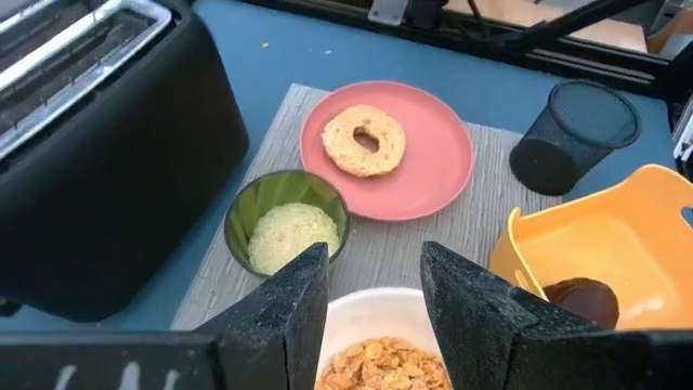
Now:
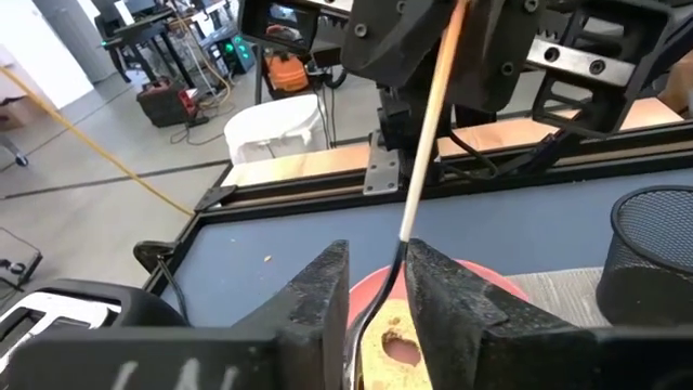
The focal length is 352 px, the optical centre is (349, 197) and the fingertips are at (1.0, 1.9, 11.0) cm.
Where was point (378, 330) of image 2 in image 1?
[352, 124]
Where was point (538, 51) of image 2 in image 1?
out of view
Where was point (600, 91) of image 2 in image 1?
out of view
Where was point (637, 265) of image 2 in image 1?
[549, 140]
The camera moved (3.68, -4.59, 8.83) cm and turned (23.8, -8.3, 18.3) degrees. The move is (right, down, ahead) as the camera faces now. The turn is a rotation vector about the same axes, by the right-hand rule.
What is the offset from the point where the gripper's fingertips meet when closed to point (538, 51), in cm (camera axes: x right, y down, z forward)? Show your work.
Same point in image 1: out of view, so can't triangulate
Estimated depth ≈ 14.9 cm
Right of the camera ≈ 8.1 cm
Down from the camera ≈ -6.3 cm
From the fingertips = (right, down, depth) − fingertips = (8.1, -6.3, 14.9) − (1.0, 1.9, 11.0) = (7.1, -8.2, 3.9) cm
Would closing now pinch that exact spot? no
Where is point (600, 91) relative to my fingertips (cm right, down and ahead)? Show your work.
Same point in image 1: out of view, so can't triangulate
Estimated depth ≈ 15.8 cm
Right of the camera = (x − centre x) × depth / focal length = (600 − 349) × 15.8 / 352 = 11.3 cm
Down from the camera = (y − centre y) × depth / focal length = (91 − 197) × 15.8 / 352 = -4.8 cm
From the fingertips = (right, down, depth) − fingertips = (11.3, -4.8, 15.8) − (1.0, 1.9, 11.0) = (10.3, -6.7, 4.8) cm
Would closing now pinch that exact spot? no
